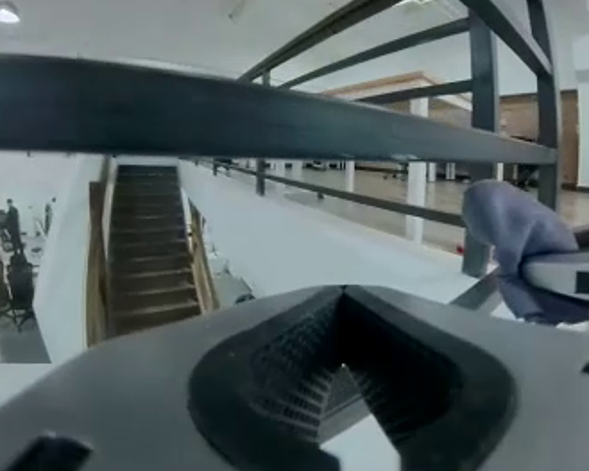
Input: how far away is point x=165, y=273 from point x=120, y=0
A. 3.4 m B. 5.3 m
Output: B
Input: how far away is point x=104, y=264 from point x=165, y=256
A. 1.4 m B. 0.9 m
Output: B
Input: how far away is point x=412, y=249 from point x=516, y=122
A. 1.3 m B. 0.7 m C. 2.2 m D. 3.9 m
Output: D
